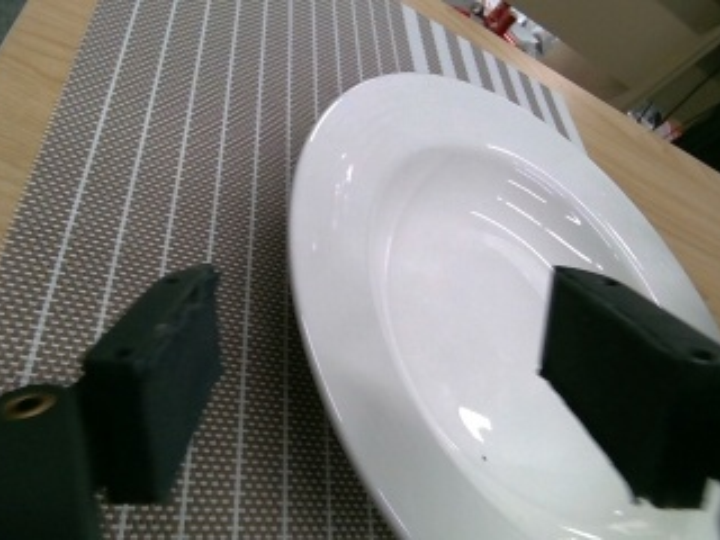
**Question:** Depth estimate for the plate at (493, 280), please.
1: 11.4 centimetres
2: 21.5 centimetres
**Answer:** 2: 21.5 centimetres

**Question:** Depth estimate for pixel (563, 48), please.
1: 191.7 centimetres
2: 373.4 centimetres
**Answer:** 1: 191.7 centimetres

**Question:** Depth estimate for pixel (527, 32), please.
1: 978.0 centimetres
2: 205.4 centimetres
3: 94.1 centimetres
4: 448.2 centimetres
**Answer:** 2: 205.4 centimetres

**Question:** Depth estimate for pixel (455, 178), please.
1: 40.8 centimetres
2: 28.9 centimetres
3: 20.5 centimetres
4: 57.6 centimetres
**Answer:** 3: 20.5 centimetres

